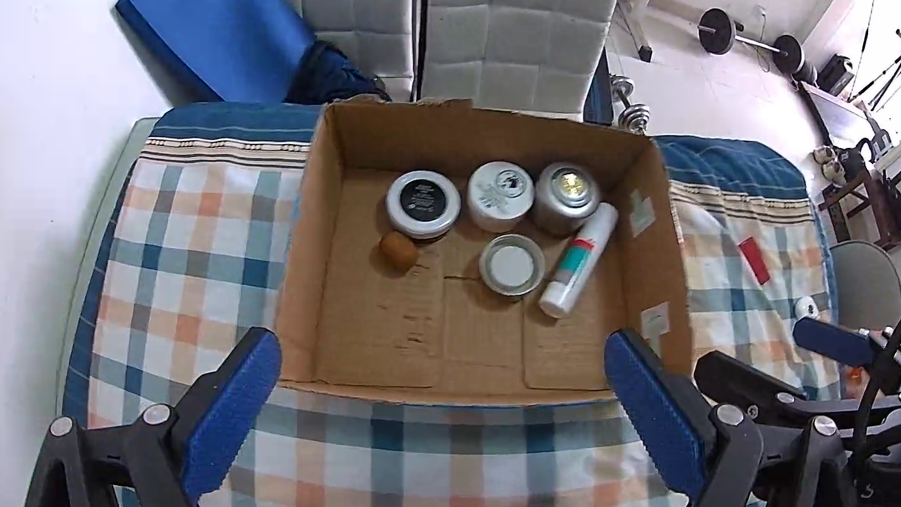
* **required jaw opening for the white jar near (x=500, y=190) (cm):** 7.0
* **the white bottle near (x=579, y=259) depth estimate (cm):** 38.3
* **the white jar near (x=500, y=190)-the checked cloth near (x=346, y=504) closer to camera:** checked cloth
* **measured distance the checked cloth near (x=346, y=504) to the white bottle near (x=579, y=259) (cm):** 33.3
